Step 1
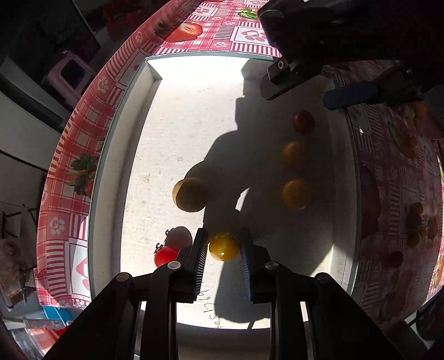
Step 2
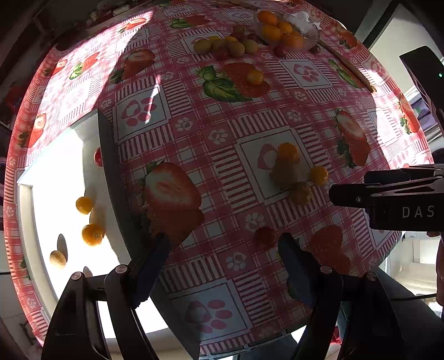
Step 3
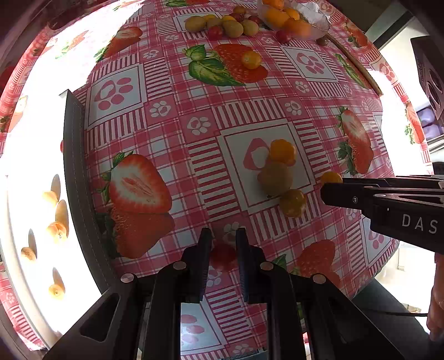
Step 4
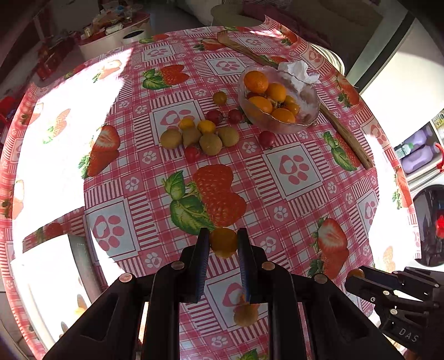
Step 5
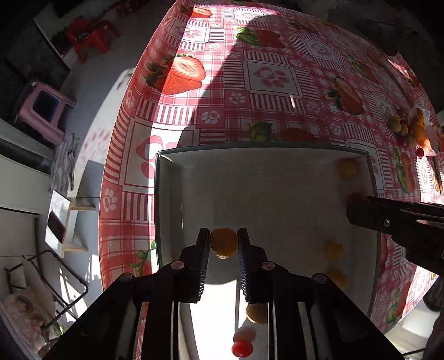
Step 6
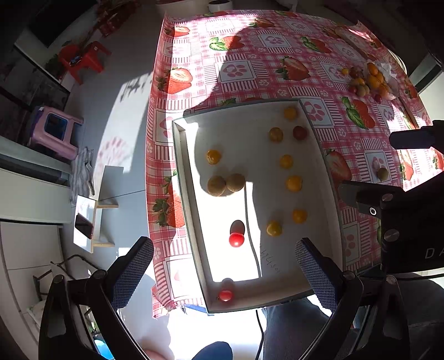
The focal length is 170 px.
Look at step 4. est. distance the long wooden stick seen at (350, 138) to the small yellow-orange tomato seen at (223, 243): 11.7 in.
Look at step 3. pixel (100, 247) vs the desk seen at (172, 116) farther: The desk seen at (172, 116).
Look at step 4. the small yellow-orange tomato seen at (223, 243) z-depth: 4.4 in.
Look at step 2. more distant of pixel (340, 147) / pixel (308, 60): Pixel (308, 60).
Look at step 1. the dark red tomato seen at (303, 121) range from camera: 5.4 in.
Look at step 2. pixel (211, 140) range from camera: 6.7 in.
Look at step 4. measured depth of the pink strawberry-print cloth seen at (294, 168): 8.6 in.
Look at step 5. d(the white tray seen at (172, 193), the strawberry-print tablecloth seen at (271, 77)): 7.5 in.
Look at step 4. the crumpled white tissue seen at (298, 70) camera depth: 9.7 in.
